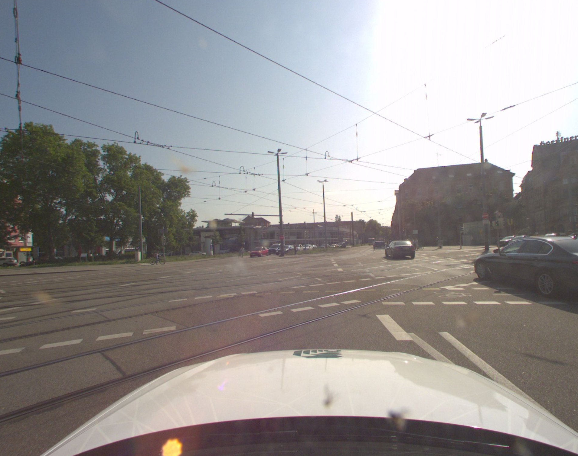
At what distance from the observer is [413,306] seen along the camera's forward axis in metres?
6.22

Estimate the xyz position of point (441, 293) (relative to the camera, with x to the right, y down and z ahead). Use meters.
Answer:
(4.11, 1.74, 7.51)

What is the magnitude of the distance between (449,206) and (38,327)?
217 feet

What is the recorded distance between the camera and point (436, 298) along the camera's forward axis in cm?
691

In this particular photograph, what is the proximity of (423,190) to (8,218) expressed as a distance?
248 feet

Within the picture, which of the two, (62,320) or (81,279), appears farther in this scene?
(81,279)

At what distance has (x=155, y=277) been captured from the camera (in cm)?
1754

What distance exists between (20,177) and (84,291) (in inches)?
1702

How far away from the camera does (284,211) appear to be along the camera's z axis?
3909cm

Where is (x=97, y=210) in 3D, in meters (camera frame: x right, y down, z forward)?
(-30.18, -2.75, 49.61)

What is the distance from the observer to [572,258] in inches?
232

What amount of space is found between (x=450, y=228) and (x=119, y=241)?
6655 cm

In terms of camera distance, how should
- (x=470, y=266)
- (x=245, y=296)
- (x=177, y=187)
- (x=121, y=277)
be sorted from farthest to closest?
(x=177, y=187)
(x=121, y=277)
(x=470, y=266)
(x=245, y=296)

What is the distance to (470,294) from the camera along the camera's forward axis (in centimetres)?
721

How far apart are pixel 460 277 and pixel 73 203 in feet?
165

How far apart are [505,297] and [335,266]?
483 inches

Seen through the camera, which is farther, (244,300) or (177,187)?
(177,187)

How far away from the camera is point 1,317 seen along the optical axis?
25.7 feet

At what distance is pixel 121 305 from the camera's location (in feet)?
27.5

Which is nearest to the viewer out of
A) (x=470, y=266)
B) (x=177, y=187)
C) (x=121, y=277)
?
(x=470, y=266)

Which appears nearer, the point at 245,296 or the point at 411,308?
the point at 411,308

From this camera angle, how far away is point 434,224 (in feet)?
207

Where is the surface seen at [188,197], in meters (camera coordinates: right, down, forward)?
(-21.19, -6.34, 65.53)
